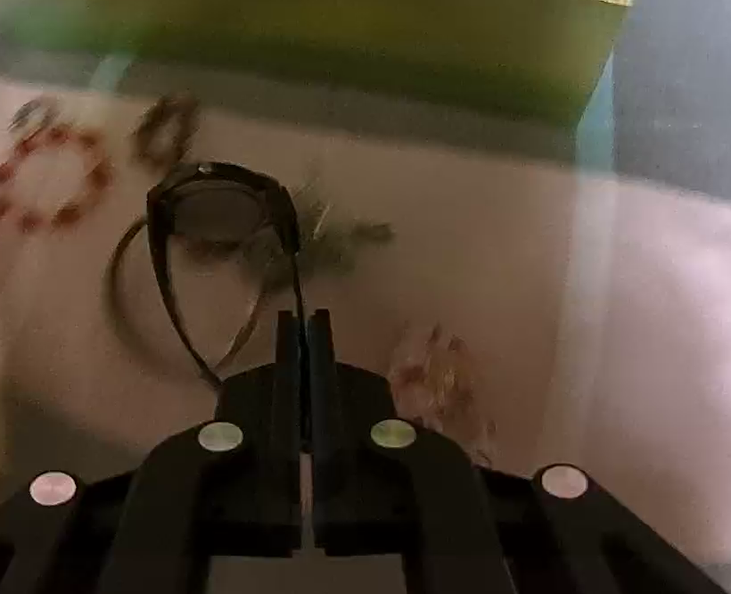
Which of the surface at (45, 175) and the surface at (501, 20) is at the greater distance from the camera?
The surface at (45, 175).
Where along the depth axis is the surface at (722, 82), counting from the camera in millimeters?
About 190 mm.
Between the surface at (501, 20) and the surface at (83, 330), what's the distance in millimeters?
About 180 mm.
Depth to the surface at (83, 330), please. Report lengths in millimeters.
About 187 mm.
What's the camera's distance to the surface at (403, 151) in millimeters?
About 195 mm.
